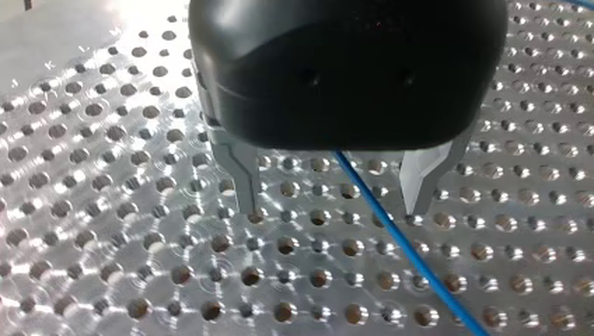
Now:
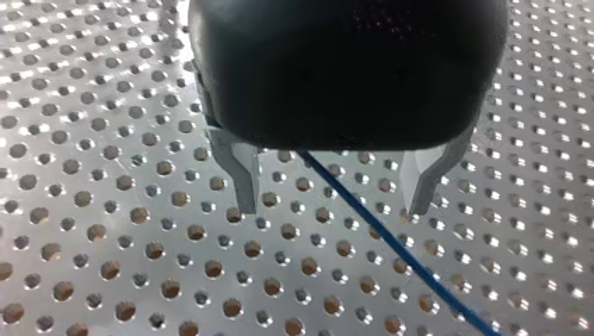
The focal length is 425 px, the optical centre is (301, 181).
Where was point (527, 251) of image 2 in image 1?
out of view
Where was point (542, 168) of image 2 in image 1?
out of view
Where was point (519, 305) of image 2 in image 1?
out of view
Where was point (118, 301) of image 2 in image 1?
out of view
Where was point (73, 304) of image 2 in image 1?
out of view
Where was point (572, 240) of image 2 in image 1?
out of view
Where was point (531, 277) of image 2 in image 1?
out of view
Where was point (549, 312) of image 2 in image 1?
out of view
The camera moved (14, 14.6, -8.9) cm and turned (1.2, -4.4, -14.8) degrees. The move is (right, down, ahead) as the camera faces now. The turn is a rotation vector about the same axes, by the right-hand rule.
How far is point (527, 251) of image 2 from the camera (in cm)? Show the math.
Same point in image 1: out of view, so can't triangulate
Estimated depth ≈ 21.8 cm
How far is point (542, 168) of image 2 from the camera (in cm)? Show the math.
Same point in image 1: out of view, so can't triangulate
Estimated depth ≈ 24.8 cm
